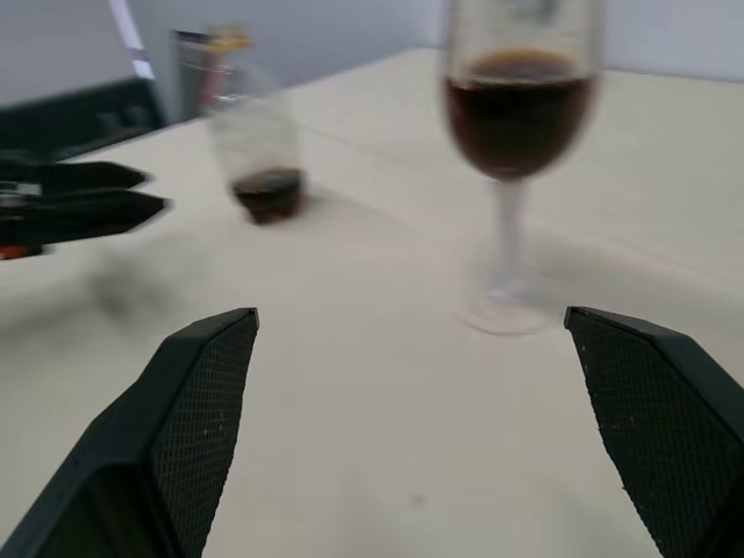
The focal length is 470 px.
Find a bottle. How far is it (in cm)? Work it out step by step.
Position in the image: (254, 130)
Edges: (224, 28), (279, 220)
Size in the image = √((279 − 224)² + (220 − 28)²) = 200 px
Real size ≈ 15.1 cm
Depth = focal length × real size ÷ size in the image = 470 × 15.1 ÷ 200 = 35.5 cm
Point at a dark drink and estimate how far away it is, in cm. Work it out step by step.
Position in the image: (270, 194)
Edges: (243, 205), (302, 186)
Size in the image = √((302 − 243)² + (205 − 186)²) = 62 px
Real size ≈ 5.2 cm
Depth = focal length × real size ÷ size in the image = 470 × 5.2 ÷ 62 = 39.4 cm
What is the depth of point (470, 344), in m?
0.258
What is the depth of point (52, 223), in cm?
28.5
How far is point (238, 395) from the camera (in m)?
0.089
